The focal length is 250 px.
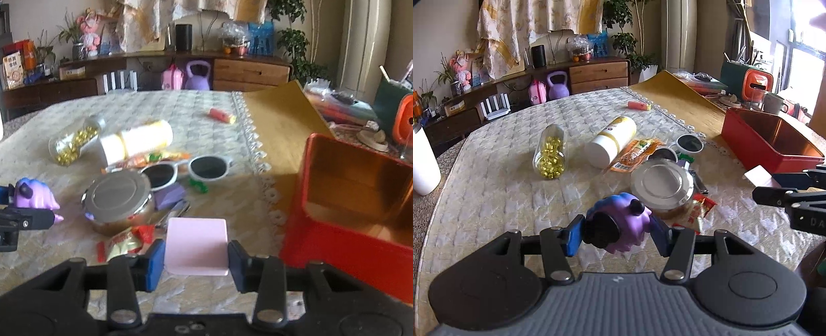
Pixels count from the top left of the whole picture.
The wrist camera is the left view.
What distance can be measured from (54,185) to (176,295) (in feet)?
0.761

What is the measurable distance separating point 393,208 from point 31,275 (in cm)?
45.4

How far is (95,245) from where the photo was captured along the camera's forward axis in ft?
0.708

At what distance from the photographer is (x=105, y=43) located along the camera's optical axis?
1762mm

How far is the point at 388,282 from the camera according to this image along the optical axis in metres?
0.159

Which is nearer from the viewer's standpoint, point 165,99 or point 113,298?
point 113,298

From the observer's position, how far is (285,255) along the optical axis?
0.203m

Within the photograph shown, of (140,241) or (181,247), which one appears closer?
(181,247)

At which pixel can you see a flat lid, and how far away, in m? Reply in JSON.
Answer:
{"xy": [116, 195], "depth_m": 0.238}

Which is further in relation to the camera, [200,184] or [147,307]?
[200,184]

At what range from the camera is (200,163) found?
306 mm

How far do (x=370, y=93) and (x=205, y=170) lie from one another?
1.761 metres

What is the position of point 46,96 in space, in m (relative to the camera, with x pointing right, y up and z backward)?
(-1.313, 0.616, -1.682)

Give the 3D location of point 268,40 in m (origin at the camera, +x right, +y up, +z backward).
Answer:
(0.485, 0.990, -1.715)

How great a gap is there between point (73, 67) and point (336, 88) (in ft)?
6.626

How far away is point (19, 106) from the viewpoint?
5.693ft

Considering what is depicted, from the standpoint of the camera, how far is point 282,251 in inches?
8.39

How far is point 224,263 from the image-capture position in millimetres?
126
